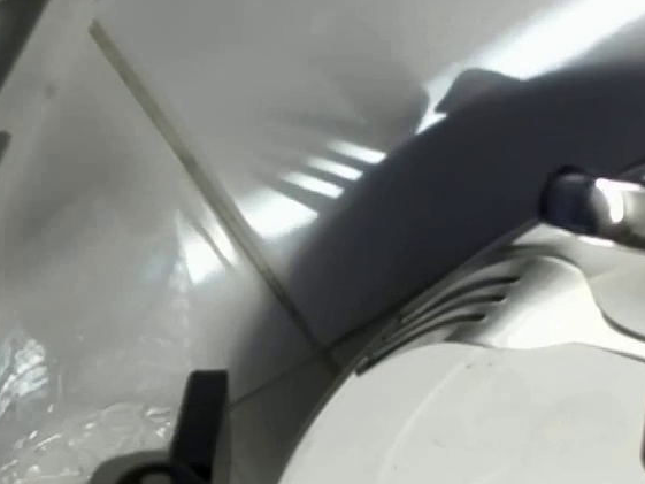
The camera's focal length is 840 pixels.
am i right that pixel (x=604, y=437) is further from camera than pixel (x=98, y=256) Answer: yes
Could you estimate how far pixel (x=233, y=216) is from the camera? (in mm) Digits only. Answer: 179
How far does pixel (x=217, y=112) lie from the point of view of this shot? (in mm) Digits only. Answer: 164
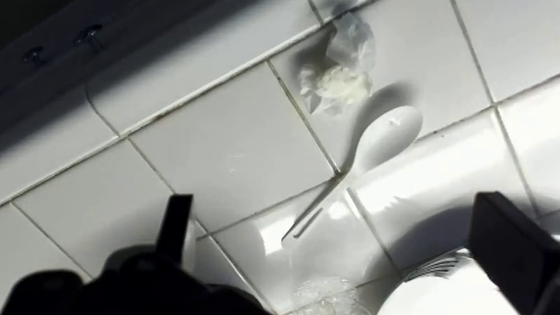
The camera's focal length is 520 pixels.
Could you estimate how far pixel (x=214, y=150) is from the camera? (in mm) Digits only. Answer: 361
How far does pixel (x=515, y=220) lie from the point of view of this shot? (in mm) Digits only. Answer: 142
